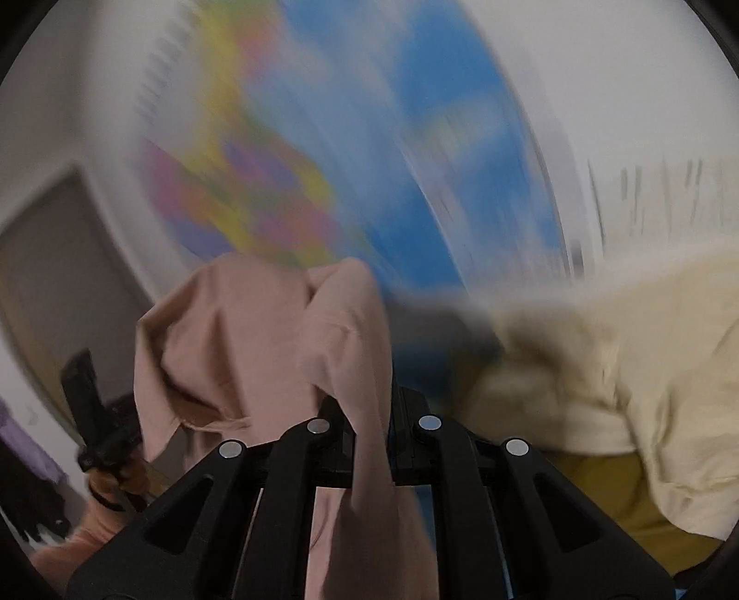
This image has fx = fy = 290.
Is the spot at [439, 386] more than 0.18 meters from where the picture was taken? Yes.
Depth to the spot at [460, 350], please. In meters, please. A rough figure will do. 0.38 meters.
How far do you reckon the spot at [241, 249] is from the spot at [396, 242] (meters)? A rough figure will do. 0.36 meters.
